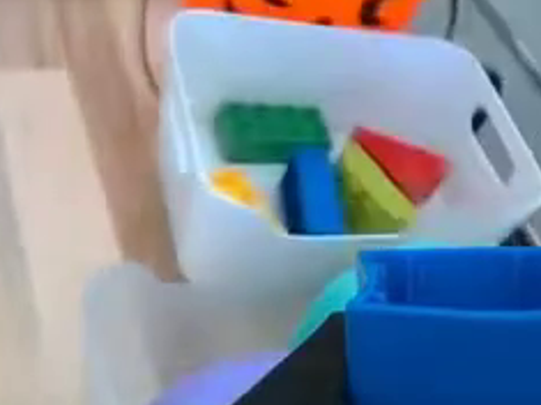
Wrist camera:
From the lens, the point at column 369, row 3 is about 45.0 centimeters away.
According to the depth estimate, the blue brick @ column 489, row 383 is 7.8 centimeters from the camera.
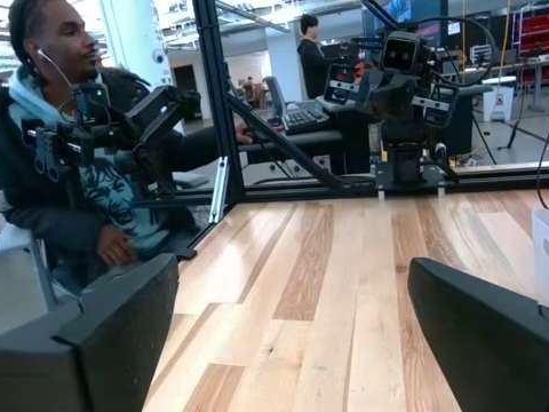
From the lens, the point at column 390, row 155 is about 73.5 centimeters away.
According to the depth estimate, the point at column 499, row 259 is 47.4 centimeters from the camera.
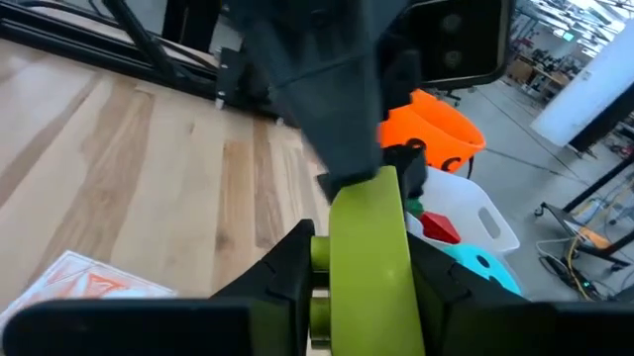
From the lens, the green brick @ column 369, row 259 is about 7.6 centimeters away.
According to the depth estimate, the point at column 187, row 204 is 35.8 centimeters from the camera.
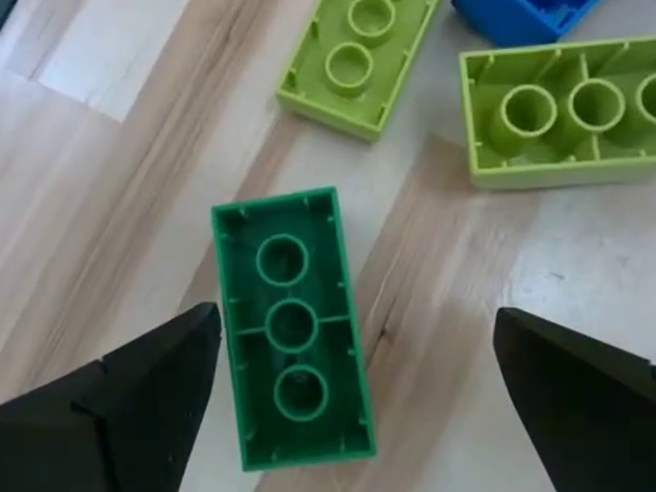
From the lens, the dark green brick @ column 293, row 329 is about 11.3 centimeters away.
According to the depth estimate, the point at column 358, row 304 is 13.2 centimeters from the camera.
